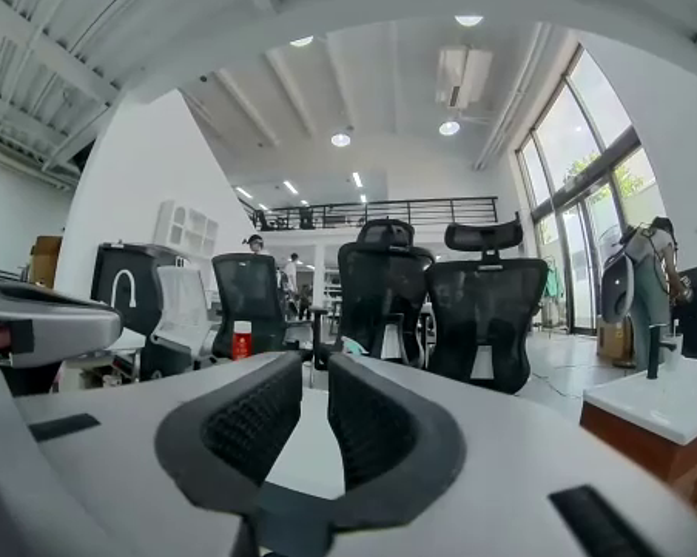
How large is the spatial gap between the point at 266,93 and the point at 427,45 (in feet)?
12.914

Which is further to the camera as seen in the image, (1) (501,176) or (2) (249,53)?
(1) (501,176)

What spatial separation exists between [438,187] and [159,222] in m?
6.043

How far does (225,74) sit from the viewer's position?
366.8 cm

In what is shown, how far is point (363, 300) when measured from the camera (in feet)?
3.679

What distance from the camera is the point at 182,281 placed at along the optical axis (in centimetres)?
125.4

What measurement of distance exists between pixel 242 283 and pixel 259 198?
20.603 feet

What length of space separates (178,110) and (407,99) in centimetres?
483.9

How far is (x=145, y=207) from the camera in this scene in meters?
2.094

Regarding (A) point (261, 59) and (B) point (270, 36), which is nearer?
(B) point (270, 36)

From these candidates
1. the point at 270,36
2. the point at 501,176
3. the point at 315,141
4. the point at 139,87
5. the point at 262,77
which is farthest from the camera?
the point at 315,141

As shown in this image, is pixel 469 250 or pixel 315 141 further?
pixel 315 141

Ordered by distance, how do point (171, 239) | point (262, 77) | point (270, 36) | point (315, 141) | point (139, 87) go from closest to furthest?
point (270, 36), point (139, 87), point (171, 239), point (262, 77), point (315, 141)

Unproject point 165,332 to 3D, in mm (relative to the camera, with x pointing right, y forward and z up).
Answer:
(-1203, 1291, -408)

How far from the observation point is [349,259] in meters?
1.057

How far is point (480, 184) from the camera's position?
17.912 feet

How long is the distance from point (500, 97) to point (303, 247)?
19.866ft

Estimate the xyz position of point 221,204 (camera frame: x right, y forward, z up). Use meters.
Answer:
(-2.313, 3.696, 1.313)

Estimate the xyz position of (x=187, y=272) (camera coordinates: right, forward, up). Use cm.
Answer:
(-97.2, 121.8, 1.1)

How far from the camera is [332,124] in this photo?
5.622 meters

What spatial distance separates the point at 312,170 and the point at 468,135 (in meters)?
4.384

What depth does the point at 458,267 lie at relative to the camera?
0.950 meters

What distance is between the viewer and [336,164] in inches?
238.21
